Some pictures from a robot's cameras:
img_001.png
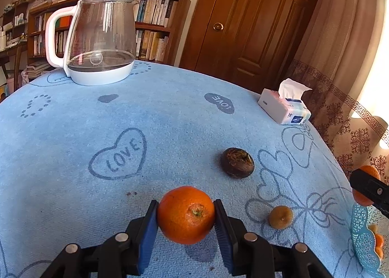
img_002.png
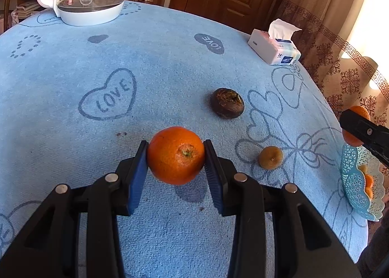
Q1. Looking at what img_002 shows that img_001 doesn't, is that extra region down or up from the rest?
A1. down

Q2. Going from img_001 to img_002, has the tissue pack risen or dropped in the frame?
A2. risen

